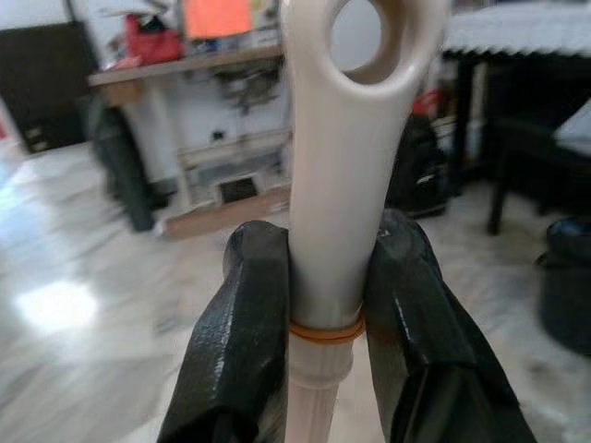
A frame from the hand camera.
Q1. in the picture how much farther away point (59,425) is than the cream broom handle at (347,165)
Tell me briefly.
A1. 85.9 centimeters.

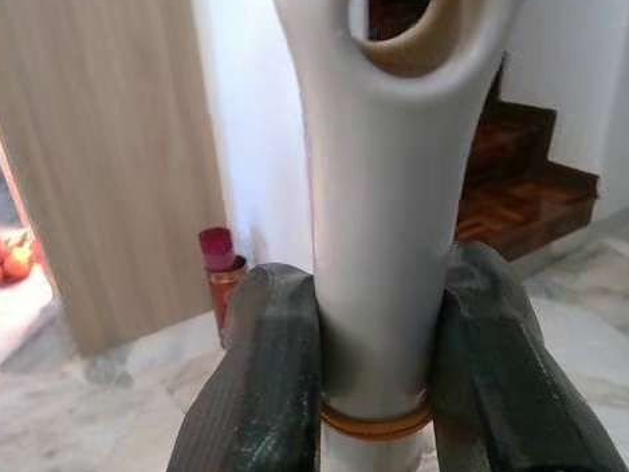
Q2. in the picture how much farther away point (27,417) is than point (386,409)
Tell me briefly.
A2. 109.8 centimeters.

